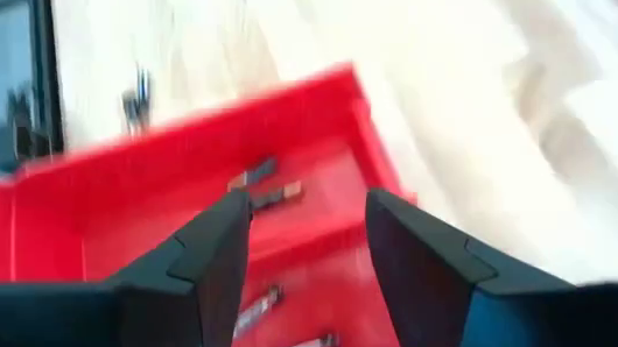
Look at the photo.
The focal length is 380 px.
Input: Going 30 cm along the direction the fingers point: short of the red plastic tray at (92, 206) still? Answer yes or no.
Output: No.
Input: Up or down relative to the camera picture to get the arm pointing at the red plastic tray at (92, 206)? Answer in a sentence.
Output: The gripper should go down.
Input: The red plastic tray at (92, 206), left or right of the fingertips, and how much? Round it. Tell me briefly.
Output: 17 cm to the left, roughly.
